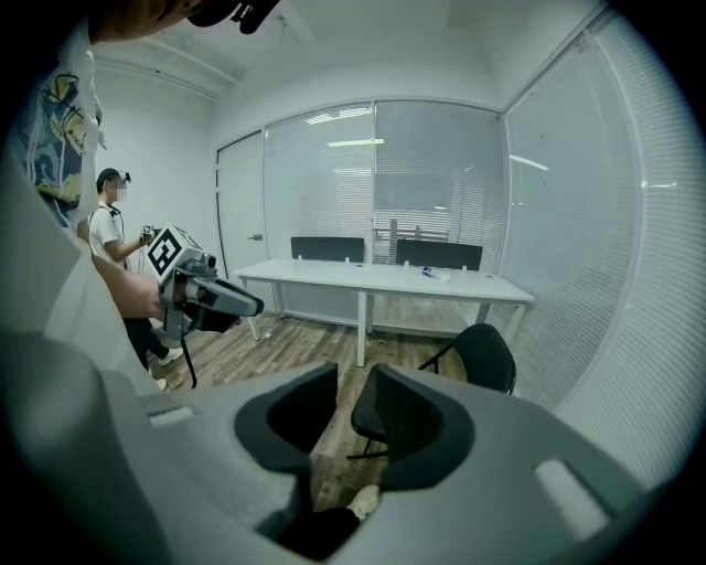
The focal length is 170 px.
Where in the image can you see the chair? [484, 355]
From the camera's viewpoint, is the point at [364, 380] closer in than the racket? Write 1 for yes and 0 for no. not found
